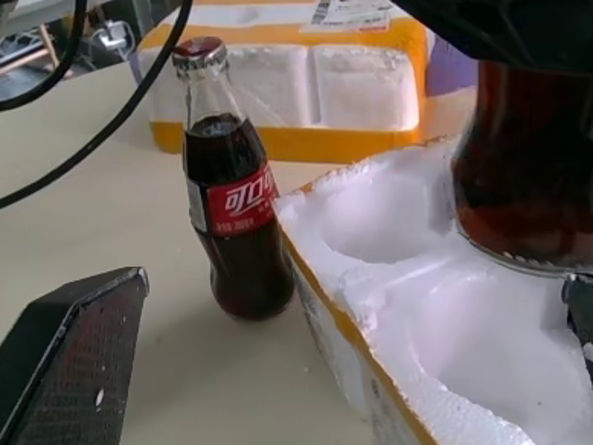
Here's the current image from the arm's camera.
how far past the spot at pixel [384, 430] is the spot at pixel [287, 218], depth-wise 5.2 centimetres.
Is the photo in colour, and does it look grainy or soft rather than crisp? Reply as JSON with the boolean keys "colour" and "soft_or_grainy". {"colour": true, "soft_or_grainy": true}
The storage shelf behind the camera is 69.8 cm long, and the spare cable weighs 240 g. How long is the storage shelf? The storage shelf is 69.8 cm long.
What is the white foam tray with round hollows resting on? The beige tabletop
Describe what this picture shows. A glass bottle of dark cola with a red label stands on a beige table beside white foam packaging, with another dark bottle partly in view at the right and black gripper parts at the edges.
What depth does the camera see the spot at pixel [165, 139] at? 55.2 centimetres.
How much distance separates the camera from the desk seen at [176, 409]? 33.0 centimetres.
